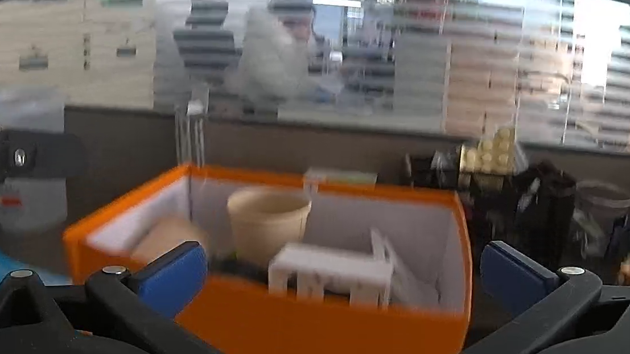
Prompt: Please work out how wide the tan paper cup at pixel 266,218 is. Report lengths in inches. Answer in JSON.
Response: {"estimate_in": 2.5}

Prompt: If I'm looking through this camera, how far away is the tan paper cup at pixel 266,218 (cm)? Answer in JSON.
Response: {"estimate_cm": 34.0}

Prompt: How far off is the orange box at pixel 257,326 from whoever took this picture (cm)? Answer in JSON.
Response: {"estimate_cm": 22.5}

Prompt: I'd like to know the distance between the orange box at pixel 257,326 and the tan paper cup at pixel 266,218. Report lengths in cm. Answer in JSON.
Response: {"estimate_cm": 12.4}

